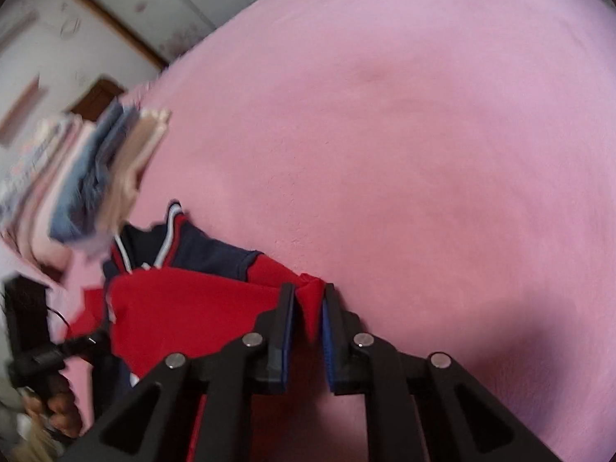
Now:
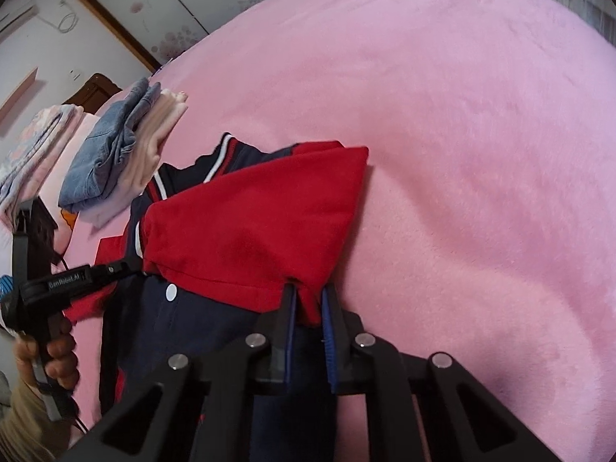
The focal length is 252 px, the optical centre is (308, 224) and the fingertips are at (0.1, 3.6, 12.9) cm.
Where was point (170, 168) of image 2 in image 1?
[132, 230]
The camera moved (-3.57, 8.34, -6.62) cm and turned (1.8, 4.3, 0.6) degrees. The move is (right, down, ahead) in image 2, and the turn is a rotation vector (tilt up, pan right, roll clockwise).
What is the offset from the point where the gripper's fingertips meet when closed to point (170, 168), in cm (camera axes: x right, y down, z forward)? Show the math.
Match in image 1: (132, 230)
Lens distortion: too large to triangulate
Depth by eye ≈ 27.5 cm
Right of the camera ≈ -17.2 cm
Down from the camera ≈ -7.1 cm
Offset = (right, down, depth) − fingertips = (-17.2, -7.1, 27.5) − (0.1, 3.6, 12.9) = (-17.3, -10.7, 14.6) cm
Is that point where the fingertips would close? no
